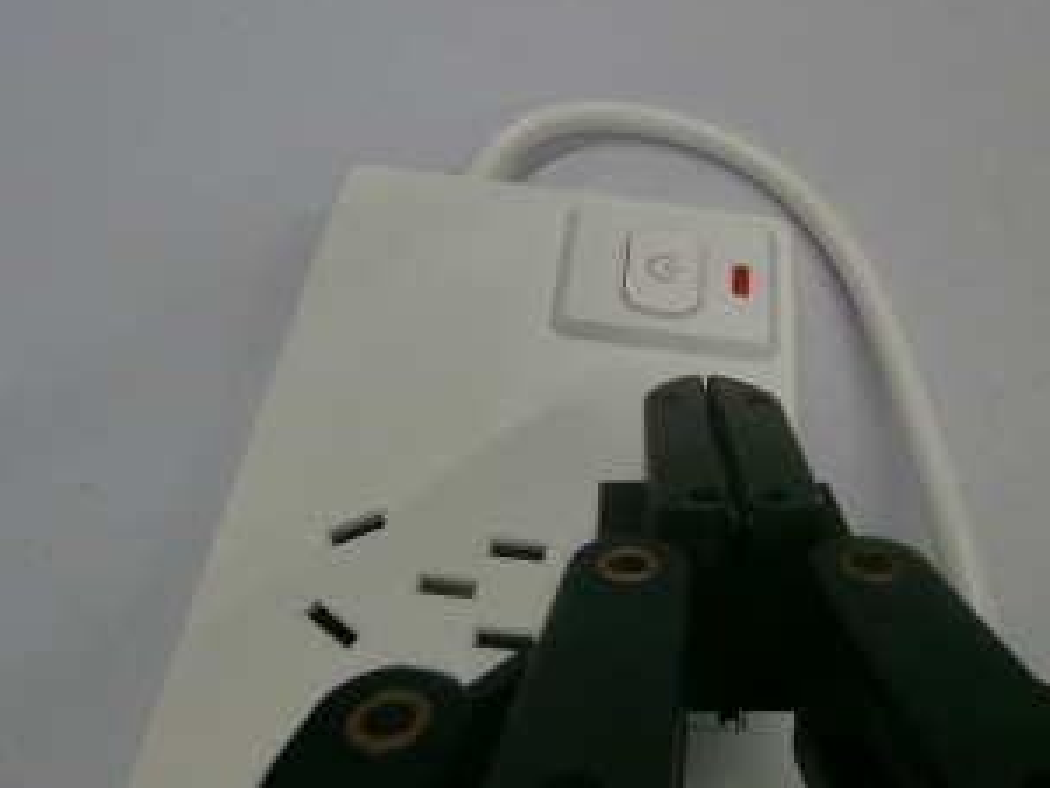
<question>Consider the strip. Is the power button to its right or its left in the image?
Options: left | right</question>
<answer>right</answer>
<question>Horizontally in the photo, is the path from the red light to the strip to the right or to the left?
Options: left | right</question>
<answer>left</answer>
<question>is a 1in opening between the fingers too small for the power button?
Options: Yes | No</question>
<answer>No</answer>
